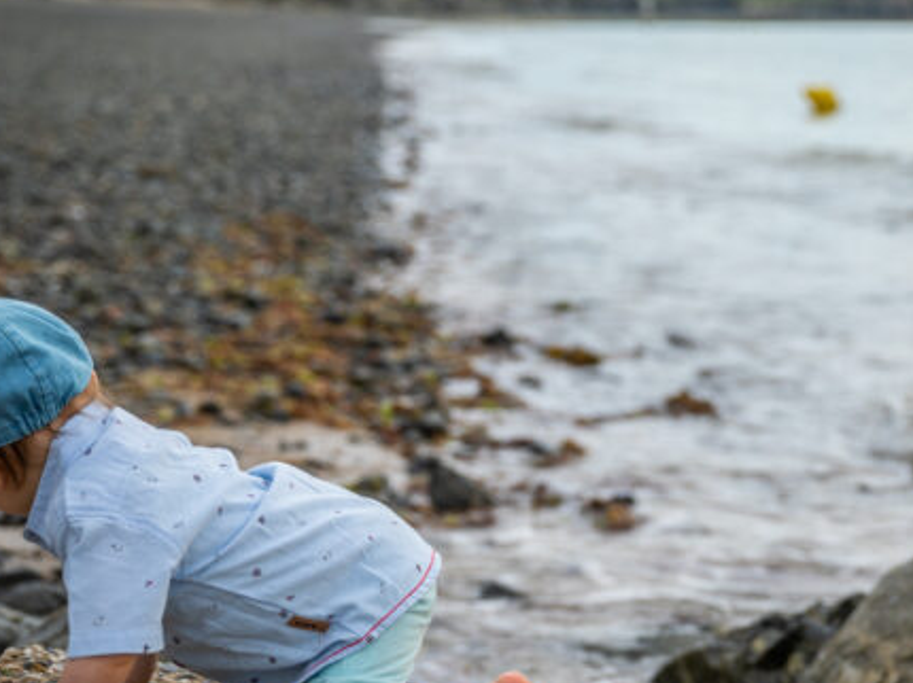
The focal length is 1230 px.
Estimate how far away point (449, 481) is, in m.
6.121
